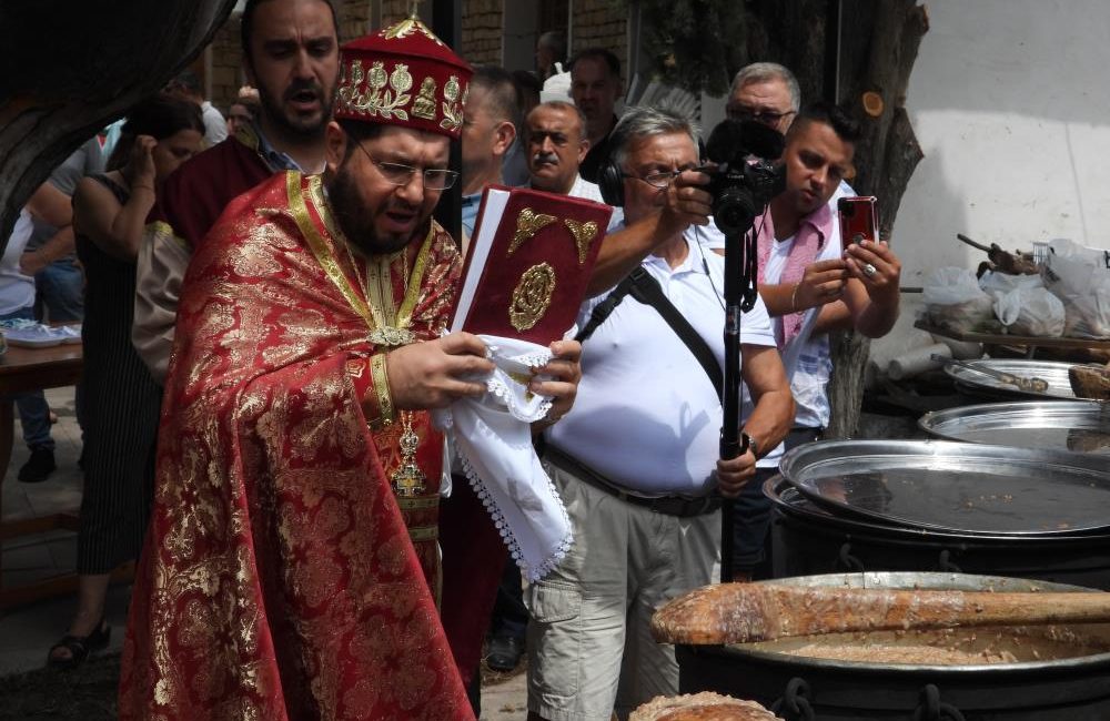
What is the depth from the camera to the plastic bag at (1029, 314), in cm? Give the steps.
Edges: (994, 310), (1065, 310)
Physical size across the view ≈ 34.7 cm
Size in the image = 1065 - 994 = 71 px
Focal length ≈ 1430 px
Depth = focal length * physical size / size in the image = 1430 * 34.7 / 71 = 698.9 cm
